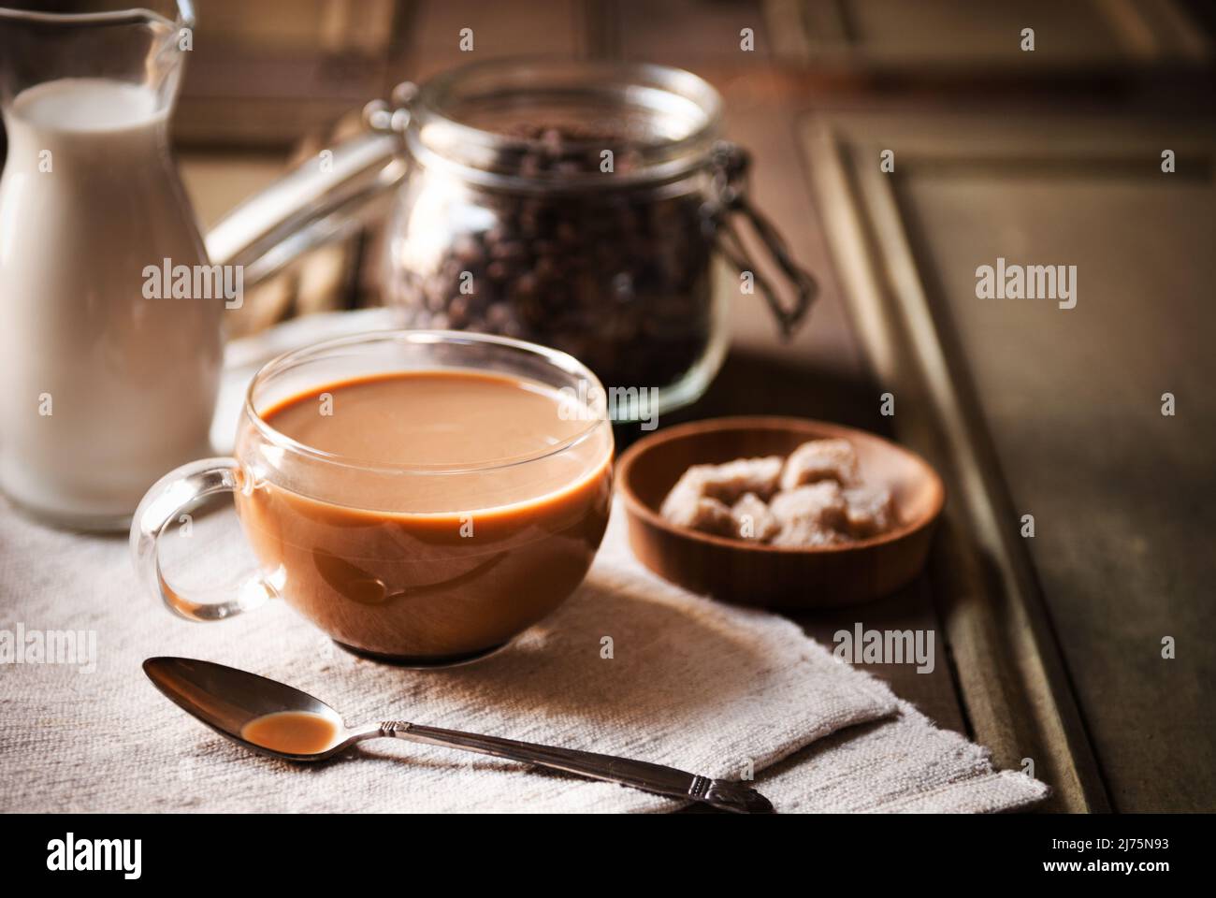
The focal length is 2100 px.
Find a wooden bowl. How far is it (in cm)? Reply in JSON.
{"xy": [767, 561], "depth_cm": 53.8}
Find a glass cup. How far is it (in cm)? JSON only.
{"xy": [401, 514], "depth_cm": 48.9}
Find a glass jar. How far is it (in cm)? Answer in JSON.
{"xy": [582, 221], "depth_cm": 61.1}
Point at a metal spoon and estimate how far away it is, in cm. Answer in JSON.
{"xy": [270, 696], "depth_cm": 49.6}
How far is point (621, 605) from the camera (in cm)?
54.6
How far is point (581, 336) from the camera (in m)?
0.615
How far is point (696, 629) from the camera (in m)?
0.537
